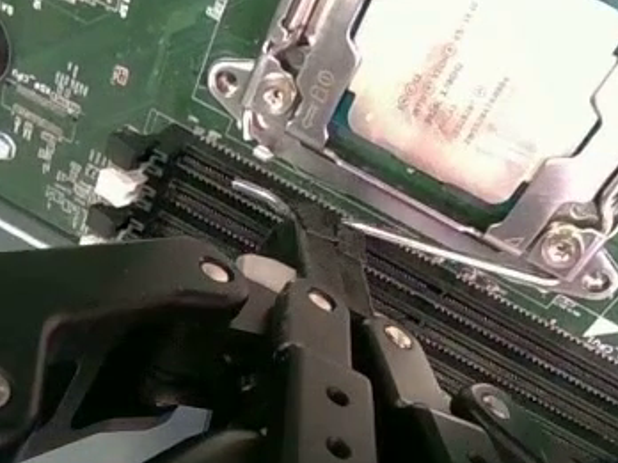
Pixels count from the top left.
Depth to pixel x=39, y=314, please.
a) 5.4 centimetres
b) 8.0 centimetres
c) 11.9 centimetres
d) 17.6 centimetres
b
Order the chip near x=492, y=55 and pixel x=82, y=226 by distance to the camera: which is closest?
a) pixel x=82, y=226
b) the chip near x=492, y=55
b
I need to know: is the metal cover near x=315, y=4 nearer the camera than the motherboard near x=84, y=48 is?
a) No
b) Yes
b
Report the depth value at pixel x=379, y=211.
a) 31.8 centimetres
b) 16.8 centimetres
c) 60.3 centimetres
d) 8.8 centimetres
b
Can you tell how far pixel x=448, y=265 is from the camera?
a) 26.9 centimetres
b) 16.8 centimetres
b
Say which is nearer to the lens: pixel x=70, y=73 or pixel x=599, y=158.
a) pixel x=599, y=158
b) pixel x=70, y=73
a
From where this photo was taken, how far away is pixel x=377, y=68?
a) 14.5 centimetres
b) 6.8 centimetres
a
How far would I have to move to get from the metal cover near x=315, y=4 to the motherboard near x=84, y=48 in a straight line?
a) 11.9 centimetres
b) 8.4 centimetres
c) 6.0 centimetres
c
